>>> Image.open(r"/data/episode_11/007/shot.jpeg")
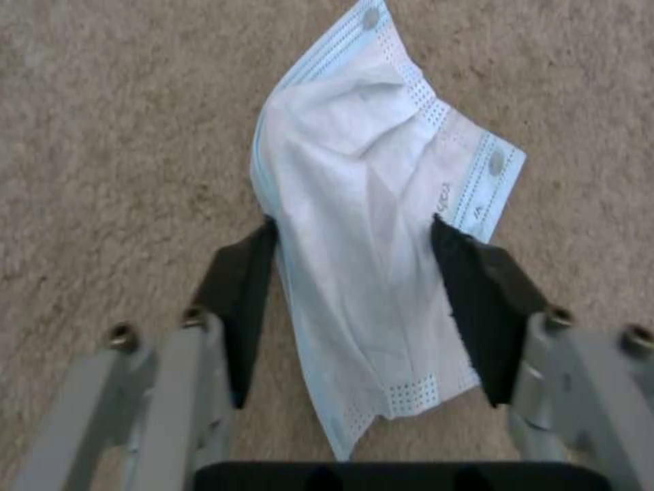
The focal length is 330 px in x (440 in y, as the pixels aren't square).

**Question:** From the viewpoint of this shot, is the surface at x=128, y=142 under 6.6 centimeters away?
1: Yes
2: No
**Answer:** 2

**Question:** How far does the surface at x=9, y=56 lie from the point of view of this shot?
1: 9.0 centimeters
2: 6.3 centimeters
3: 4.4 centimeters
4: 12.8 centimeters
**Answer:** 4

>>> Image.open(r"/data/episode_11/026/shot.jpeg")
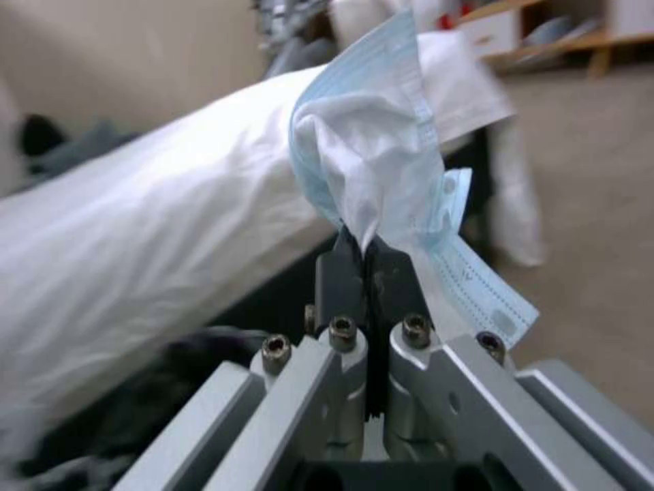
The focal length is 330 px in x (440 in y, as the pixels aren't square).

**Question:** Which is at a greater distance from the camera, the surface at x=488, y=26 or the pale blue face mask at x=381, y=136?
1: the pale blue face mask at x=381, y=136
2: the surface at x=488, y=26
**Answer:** 2

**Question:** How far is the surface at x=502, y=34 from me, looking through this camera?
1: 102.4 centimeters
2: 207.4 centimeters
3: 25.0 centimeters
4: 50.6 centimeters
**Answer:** 2

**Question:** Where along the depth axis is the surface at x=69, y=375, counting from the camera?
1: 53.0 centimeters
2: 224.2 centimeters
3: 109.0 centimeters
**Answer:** 1

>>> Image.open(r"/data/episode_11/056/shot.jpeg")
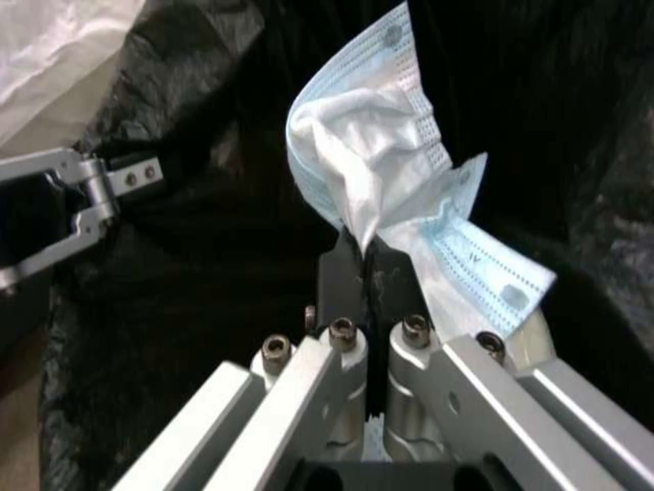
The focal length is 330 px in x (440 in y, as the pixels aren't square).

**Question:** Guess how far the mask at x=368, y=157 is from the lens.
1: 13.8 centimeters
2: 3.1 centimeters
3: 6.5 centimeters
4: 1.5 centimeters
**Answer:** 1

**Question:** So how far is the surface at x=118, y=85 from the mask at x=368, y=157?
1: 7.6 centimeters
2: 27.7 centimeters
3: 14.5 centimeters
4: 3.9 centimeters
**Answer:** 3

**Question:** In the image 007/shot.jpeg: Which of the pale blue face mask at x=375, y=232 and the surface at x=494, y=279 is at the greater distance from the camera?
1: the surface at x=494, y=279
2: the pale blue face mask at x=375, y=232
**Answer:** 2

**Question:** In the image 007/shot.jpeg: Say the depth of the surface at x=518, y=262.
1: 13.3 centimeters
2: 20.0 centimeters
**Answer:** 1

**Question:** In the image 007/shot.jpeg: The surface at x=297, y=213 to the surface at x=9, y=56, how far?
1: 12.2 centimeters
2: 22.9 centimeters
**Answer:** 1

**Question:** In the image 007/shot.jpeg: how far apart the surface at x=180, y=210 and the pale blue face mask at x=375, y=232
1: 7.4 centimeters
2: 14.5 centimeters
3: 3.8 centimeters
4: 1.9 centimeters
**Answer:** 1

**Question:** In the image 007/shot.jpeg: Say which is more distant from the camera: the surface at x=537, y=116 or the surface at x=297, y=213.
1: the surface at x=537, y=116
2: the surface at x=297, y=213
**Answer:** 1

